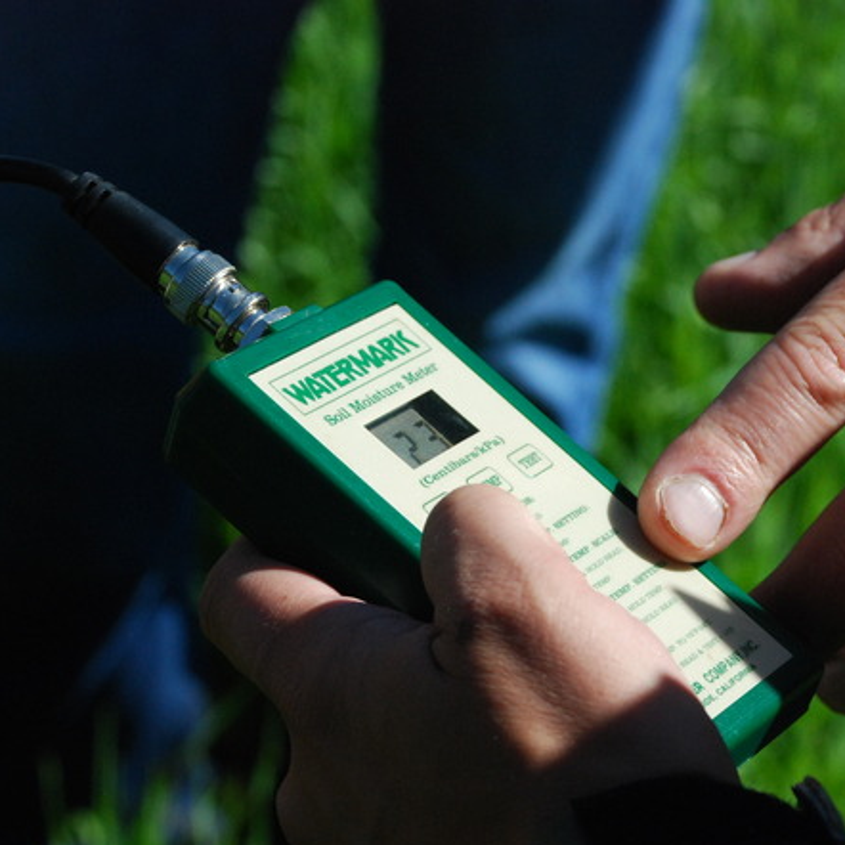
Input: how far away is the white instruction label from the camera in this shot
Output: 46 centimeters
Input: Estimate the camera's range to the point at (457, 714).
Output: 39 centimeters
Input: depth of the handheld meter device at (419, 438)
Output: 45 centimeters
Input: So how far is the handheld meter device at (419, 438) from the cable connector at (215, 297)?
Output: 5 centimeters
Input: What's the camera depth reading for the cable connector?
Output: 45 centimeters
